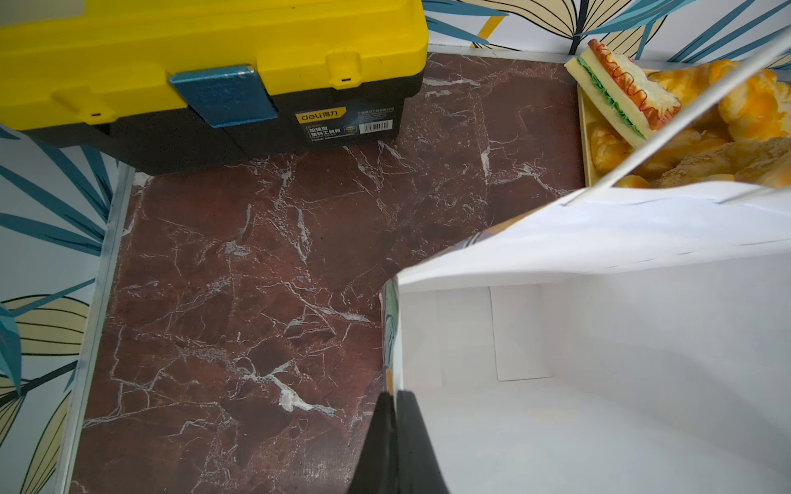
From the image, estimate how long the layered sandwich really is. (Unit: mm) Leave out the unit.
140
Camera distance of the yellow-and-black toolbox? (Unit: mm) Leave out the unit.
219
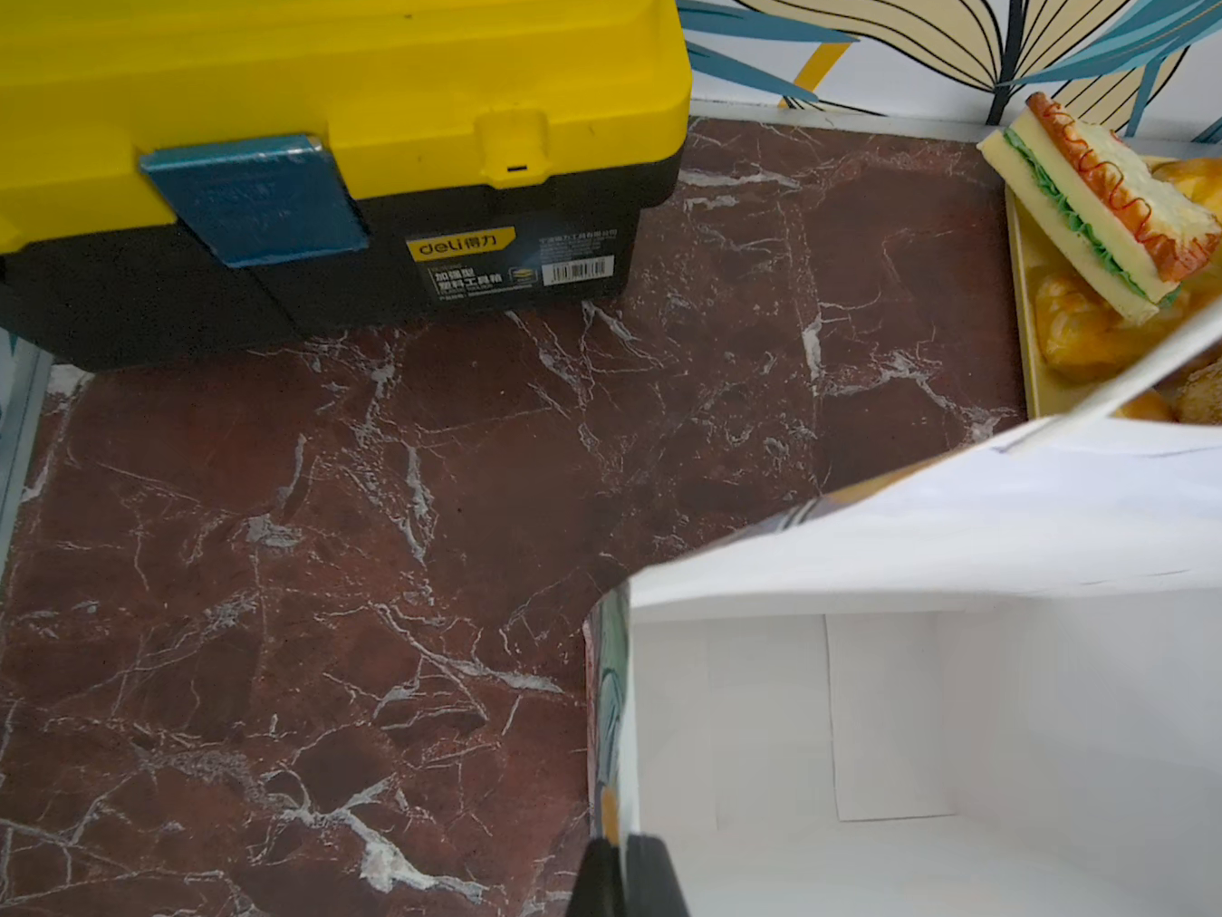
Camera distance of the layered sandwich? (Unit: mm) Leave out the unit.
354
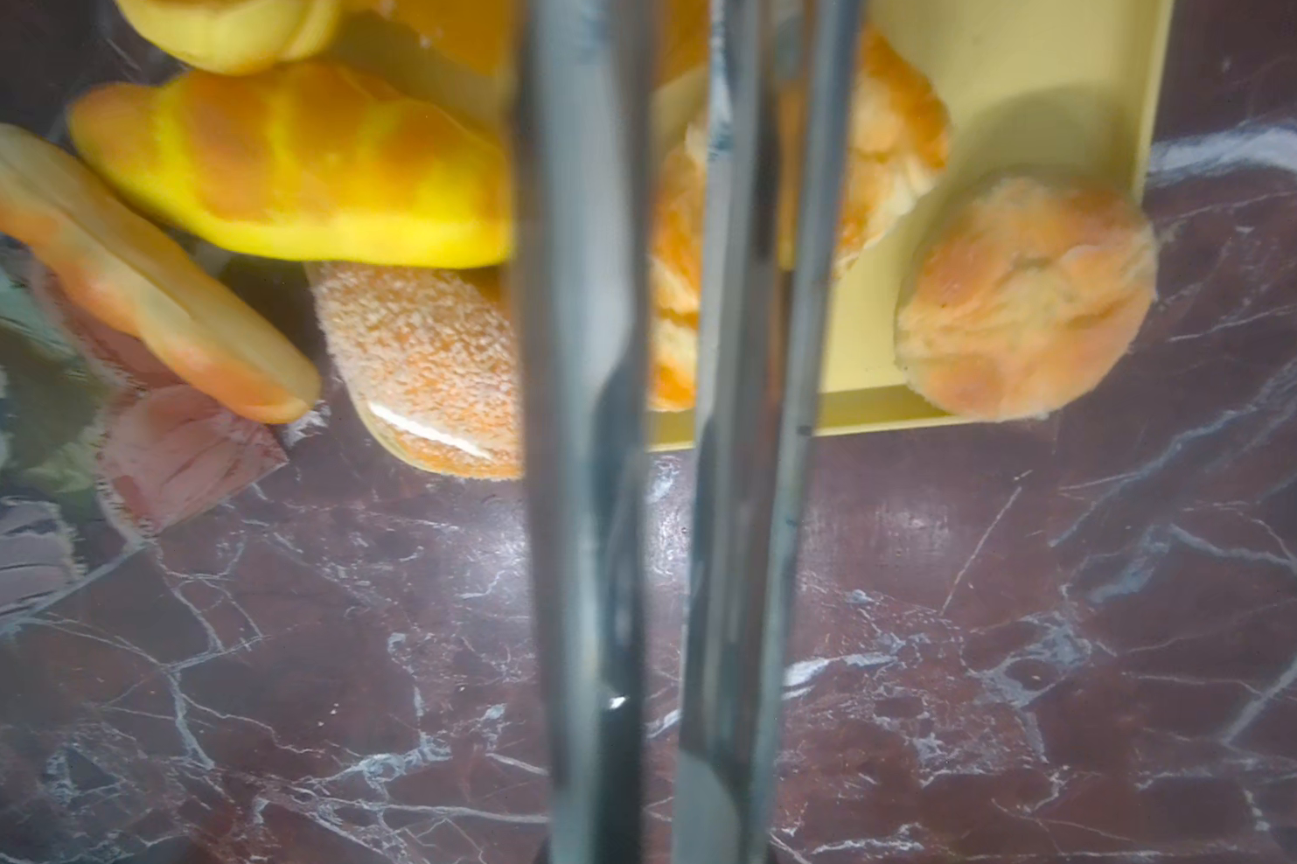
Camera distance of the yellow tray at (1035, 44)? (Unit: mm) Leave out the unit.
165
